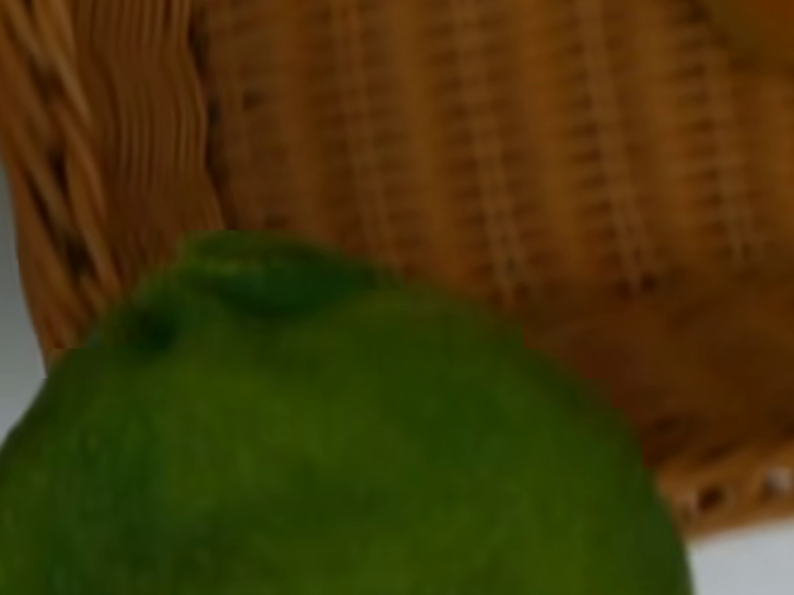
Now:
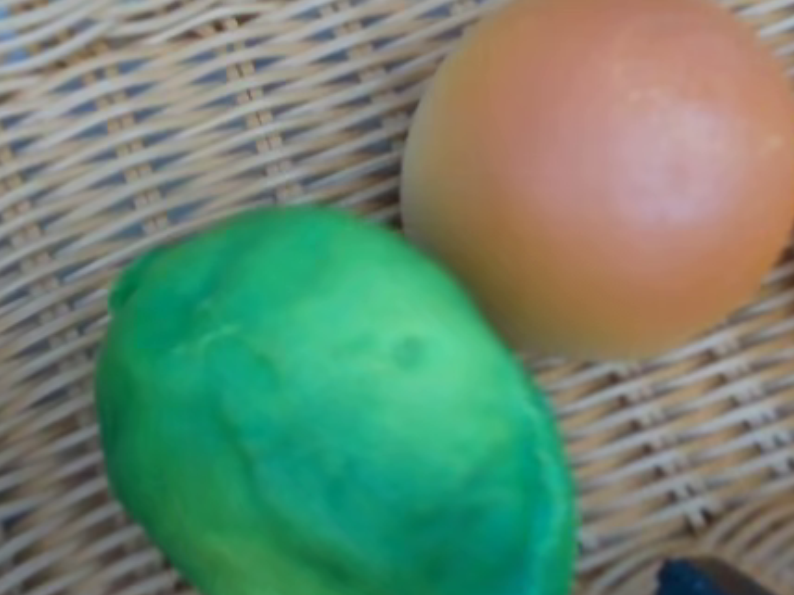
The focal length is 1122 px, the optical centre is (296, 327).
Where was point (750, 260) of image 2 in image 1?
out of view
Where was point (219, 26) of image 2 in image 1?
out of view
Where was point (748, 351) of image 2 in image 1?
out of view
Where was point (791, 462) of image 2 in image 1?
out of view
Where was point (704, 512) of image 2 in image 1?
out of view
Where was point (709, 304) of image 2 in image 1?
out of view
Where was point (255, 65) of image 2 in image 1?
out of view
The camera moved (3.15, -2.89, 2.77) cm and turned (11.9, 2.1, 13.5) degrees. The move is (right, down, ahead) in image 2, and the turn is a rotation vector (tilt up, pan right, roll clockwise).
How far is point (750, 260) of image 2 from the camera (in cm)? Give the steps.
Same point in image 1: out of view, so can't triangulate
Depth by eye ≈ 17.9 cm
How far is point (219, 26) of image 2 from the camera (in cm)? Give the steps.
Same point in image 1: out of view, so can't triangulate
Depth by eye ≈ 22.2 cm
